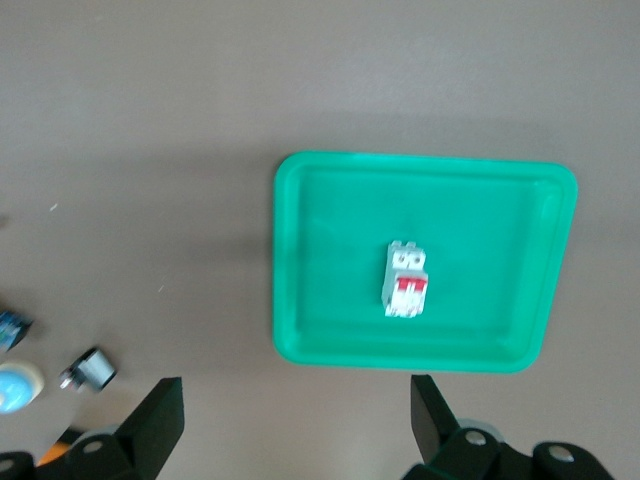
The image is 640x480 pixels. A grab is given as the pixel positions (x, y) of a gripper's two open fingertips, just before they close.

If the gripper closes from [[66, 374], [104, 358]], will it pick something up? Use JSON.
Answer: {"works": false, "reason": "finger_hits_object"}

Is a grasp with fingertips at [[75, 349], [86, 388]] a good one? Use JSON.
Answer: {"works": true}

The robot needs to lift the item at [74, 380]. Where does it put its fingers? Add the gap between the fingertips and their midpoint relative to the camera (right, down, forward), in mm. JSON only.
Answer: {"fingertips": [[85, 342], [109, 389]], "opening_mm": 75, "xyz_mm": [-304, 169, 519]}

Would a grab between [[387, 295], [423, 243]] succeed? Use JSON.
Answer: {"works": false, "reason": "finger_hits_object"}

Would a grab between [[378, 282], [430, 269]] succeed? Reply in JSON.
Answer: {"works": true}

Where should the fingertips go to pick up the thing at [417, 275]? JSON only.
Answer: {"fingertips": [[368, 277], [437, 287]]}

